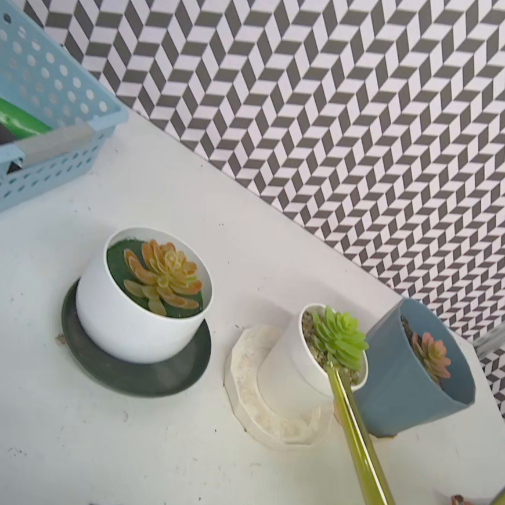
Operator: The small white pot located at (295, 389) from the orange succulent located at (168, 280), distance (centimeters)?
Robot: 15.7
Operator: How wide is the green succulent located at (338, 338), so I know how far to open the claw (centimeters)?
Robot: 5.8
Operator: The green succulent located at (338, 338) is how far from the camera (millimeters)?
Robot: 385
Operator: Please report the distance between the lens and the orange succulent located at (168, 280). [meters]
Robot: 0.316
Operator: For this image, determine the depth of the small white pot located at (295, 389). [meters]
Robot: 0.379
